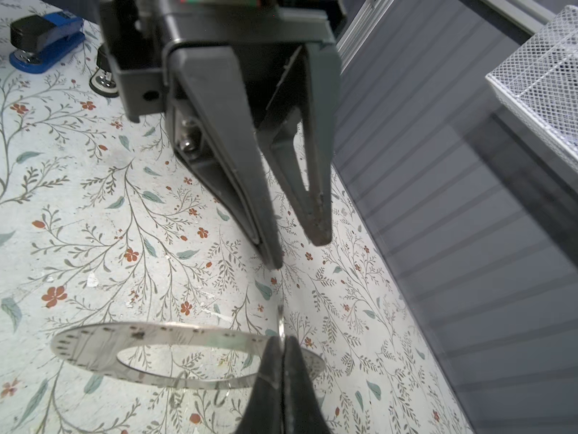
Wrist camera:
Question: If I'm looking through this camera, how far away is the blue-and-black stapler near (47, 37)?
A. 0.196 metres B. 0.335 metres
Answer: B

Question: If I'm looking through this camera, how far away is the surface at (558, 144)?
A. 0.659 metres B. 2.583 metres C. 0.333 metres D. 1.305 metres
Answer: C

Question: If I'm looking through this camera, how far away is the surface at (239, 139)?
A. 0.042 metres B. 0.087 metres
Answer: B

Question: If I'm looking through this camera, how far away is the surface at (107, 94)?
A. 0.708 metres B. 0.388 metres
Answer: B

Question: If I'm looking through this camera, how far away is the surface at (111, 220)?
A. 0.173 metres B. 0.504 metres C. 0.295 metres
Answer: C

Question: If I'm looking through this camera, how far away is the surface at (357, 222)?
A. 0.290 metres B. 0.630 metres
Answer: B

